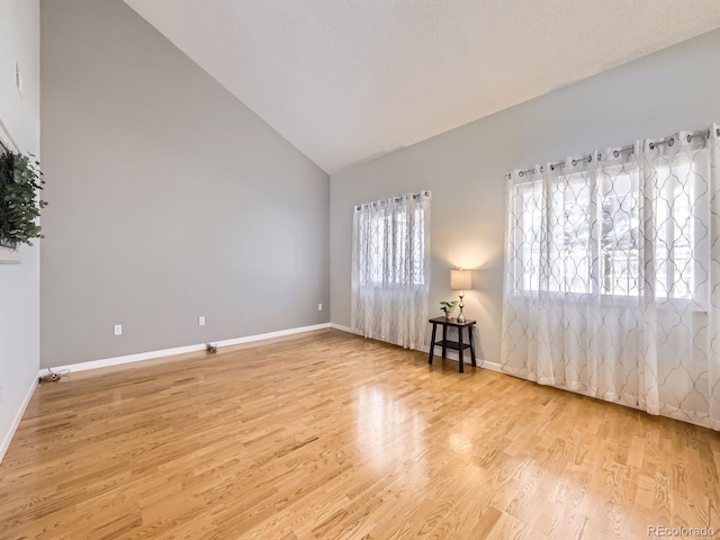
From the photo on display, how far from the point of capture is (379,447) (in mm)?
2059

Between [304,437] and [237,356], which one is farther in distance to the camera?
[237,356]

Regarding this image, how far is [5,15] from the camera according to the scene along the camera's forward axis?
2016 millimetres

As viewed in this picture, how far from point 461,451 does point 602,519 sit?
730 mm

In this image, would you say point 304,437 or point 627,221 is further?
point 627,221

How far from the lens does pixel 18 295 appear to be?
238 cm

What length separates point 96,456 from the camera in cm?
194

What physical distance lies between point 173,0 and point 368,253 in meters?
3.87

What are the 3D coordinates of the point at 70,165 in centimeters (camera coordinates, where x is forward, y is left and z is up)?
(340, 320, 115)

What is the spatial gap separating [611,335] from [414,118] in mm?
3167

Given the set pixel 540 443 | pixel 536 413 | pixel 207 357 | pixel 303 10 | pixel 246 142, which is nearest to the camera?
pixel 540 443

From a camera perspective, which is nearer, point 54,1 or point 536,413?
point 536,413

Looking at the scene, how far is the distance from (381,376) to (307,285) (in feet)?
8.78

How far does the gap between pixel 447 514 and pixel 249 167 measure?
4.84m

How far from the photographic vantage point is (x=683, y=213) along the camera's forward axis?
238 centimetres

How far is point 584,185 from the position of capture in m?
2.87

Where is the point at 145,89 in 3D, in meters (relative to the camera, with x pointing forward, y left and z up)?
(3.88, 2.71, 2.28)

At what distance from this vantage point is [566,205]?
9.73 feet

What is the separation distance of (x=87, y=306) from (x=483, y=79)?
16.3ft

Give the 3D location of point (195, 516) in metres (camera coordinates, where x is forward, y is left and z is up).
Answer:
(1.47, 0.79, -1.18)

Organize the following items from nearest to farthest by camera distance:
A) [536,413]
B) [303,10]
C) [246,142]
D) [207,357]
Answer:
[536,413], [303,10], [207,357], [246,142]

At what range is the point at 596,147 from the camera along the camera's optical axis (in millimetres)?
2814

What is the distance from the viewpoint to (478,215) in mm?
3703
